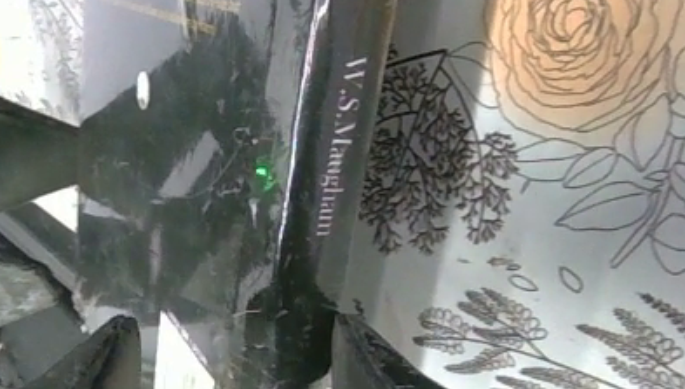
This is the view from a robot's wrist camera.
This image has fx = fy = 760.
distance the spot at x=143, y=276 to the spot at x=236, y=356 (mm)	59
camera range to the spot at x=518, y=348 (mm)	155
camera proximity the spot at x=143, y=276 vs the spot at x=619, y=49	spot at x=619, y=49
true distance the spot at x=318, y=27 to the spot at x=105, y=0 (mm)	119
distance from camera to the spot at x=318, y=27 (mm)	128
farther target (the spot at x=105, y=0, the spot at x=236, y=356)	spot at x=105, y=0
